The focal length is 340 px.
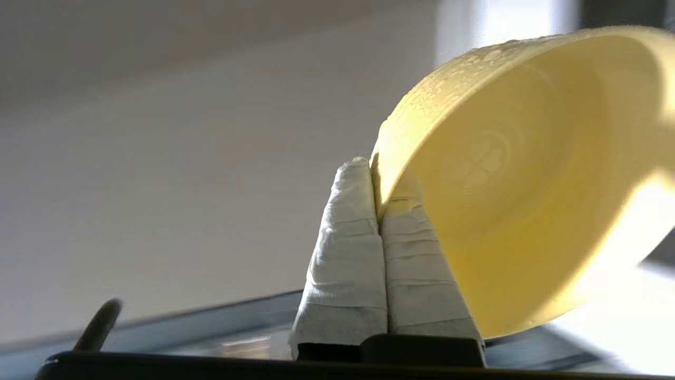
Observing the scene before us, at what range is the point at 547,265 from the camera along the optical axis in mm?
180

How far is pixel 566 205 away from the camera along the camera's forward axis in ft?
0.584

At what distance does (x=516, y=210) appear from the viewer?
19.0 cm

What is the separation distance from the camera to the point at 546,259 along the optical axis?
181mm

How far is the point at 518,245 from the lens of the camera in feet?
0.616

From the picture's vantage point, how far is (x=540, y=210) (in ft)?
0.608

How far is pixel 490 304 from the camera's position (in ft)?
0.582

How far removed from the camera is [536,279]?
180 millimetres

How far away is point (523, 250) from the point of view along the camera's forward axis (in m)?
0.186
